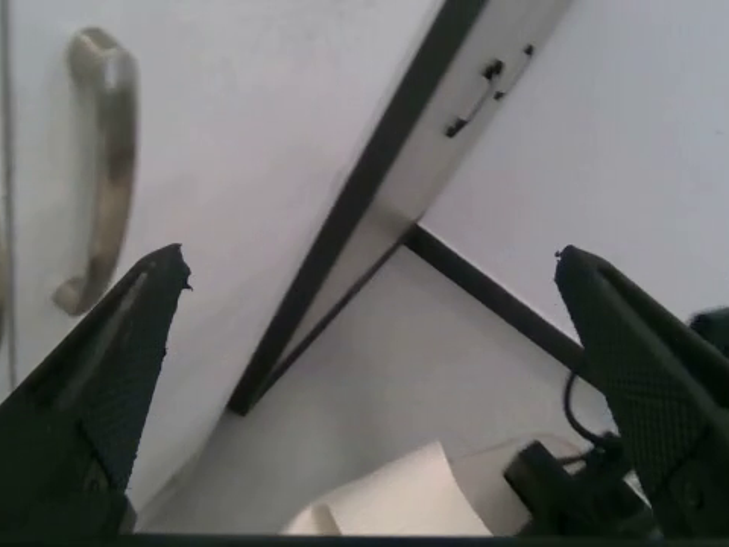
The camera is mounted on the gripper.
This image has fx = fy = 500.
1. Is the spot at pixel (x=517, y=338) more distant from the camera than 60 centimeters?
Yes
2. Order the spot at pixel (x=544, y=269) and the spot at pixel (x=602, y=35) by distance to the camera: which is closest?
spot at pixel (x=602, y=35)
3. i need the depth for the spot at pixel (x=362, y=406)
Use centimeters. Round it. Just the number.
97
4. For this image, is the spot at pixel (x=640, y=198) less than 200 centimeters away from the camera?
Yes
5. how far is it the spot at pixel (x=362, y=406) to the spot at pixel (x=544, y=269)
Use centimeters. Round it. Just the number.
53
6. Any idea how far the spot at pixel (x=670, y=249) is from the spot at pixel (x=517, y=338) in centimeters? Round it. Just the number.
43
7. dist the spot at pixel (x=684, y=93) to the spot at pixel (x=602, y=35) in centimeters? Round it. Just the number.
18
